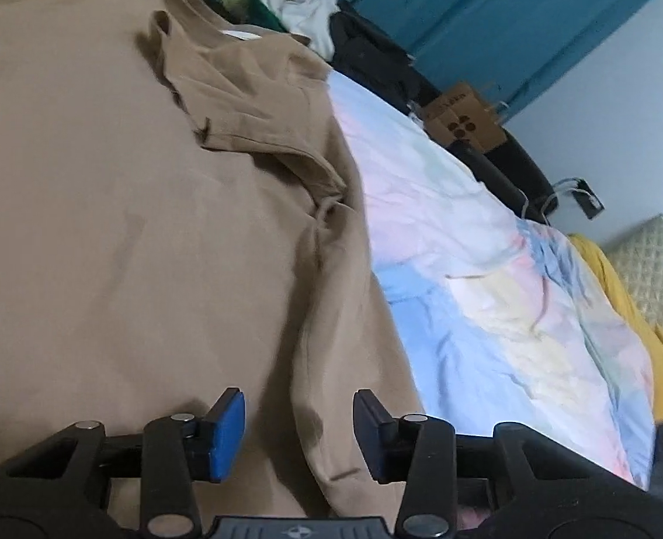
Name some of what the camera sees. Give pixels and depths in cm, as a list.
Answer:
- bed [500, 261]: 76.1 cm
- tan T-shirt [74, 214]: 19.8 cm

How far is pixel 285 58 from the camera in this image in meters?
0.46

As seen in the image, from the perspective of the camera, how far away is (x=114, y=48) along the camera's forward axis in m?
0.29

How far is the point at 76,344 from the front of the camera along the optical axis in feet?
0.55

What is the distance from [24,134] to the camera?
0.19m

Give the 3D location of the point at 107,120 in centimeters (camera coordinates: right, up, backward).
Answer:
(-14.6, 10.1, -24.8)

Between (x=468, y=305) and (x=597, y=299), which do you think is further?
(x=597, y=299)

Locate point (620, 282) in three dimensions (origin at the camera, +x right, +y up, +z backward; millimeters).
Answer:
(1032, -29, -1302)

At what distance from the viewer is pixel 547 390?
0.60 metres

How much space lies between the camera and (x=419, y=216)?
58.5 centimetres

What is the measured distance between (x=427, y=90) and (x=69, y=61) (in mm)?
1918

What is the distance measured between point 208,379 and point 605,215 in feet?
6.43

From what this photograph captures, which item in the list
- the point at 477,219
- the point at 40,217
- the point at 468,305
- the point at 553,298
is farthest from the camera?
the point at 553,298

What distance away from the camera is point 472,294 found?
57.5 centimetres

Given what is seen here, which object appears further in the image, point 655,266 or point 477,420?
point 655,266

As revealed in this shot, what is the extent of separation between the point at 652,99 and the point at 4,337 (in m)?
2.36

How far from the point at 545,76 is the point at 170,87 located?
230.4 centimetres

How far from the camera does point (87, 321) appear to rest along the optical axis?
17.9cm
